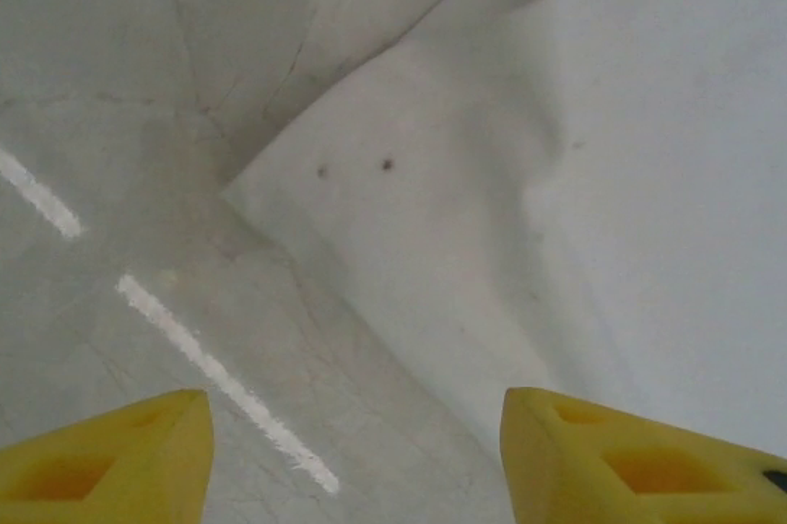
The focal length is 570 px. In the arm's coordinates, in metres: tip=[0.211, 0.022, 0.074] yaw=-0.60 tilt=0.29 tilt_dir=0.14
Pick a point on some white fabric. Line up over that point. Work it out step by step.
White fabric: at (559, 194)
Spot straight below the gripper: (305, 285)
Gap right in the image ~ 0.069 m
Gap up in the image ~ 0.022 m
Image right, in the arm's axes = (cos(yaw), sin(yaw)) = (cos(-0.60), sin(-0.60)) = (0.825, -0.565)
Image up, in the arm's axes = (-sin(yaw), cos(yaw)) = (0.565, 0.825)
Move = gap right * image right + gap up * image up = 0.069 * (0.825, -0.565) + 0.022 * (0.565, 0.825) = (0.069, -0.021) m
New position = tip + move = (0.211, 0.022) + (0.069, -0.021) = (0.280, 0.001) m
Length of the move = sqrt(0.069**2 + (-0.021)**2) = 0.072 m
Lined up already (within 0.02 m)? 0.072 >= 0.02, so no
